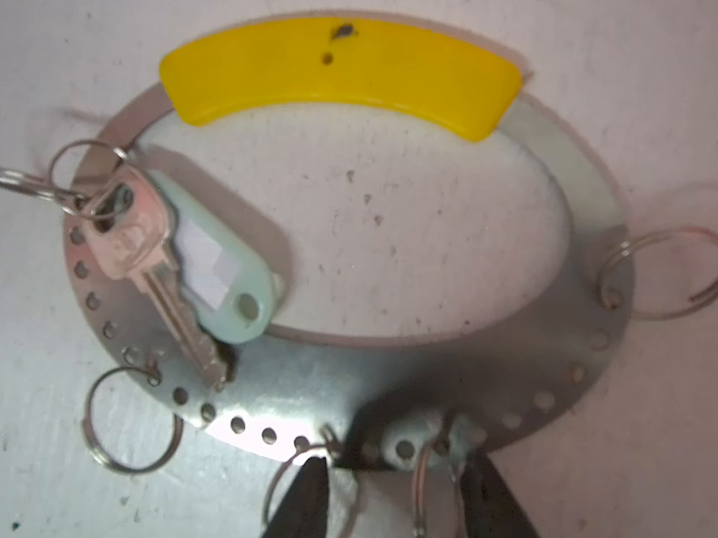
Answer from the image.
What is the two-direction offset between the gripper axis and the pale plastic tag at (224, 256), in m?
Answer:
In the tool frame, pointing the fingers straight at the pale plastic tag at (224, 256) calls for a shift of 0.039 metres left and 0.032 metres up.
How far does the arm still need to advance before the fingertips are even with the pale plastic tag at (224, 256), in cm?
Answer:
The pale plastic tag at (224, 256) is 3.4 centimetres ahead.
